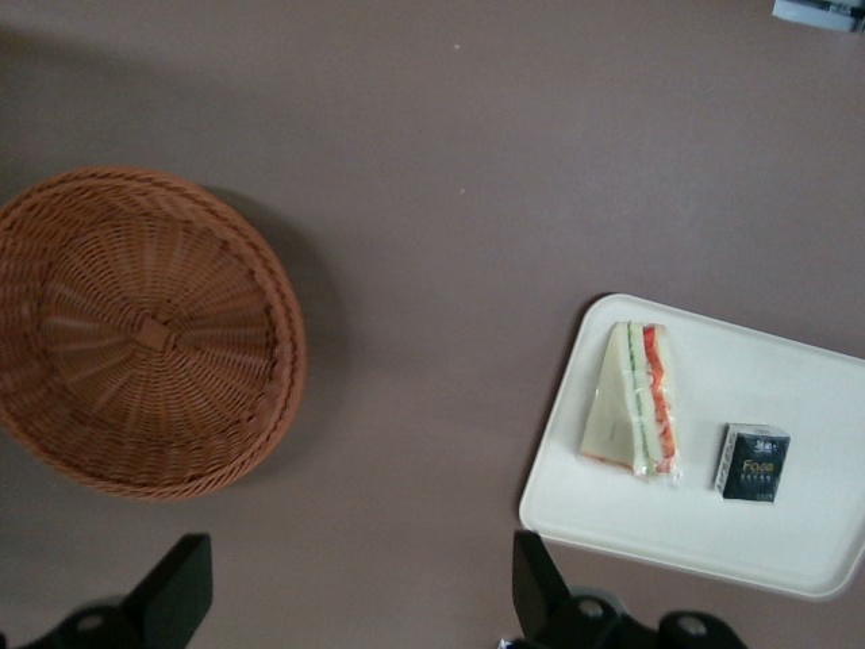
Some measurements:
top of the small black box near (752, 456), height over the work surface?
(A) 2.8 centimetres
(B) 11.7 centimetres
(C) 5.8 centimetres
A
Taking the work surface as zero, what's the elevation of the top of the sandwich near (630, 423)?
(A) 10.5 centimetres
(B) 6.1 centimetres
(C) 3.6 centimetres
A
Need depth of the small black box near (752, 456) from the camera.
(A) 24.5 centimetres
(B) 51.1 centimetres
B
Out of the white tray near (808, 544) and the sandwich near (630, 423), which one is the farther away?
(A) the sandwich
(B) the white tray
B
